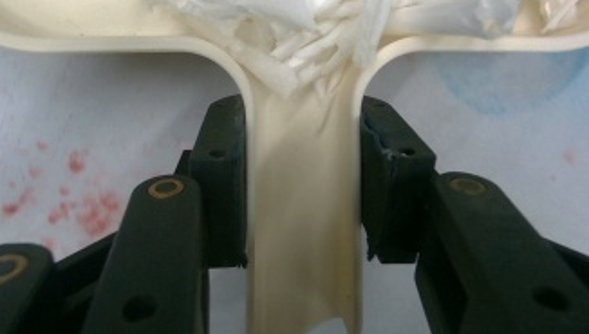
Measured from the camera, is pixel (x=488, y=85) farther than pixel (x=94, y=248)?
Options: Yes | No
Yes
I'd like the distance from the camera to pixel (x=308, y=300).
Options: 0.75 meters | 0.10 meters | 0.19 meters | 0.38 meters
0.10 meters
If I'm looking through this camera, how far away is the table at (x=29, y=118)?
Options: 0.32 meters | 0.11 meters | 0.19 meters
0.11 meters
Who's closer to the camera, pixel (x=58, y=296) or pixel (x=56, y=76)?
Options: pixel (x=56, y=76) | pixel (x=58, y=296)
pixel (x=58, y=296)
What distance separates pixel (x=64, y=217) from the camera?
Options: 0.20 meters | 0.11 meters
0.11 meters
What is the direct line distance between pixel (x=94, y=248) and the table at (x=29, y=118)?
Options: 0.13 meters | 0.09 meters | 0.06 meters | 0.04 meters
0.06 meters
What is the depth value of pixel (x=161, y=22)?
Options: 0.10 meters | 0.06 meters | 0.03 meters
0.10 meters
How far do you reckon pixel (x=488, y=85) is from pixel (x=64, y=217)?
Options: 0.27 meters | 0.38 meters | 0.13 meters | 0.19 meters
0.13 meters
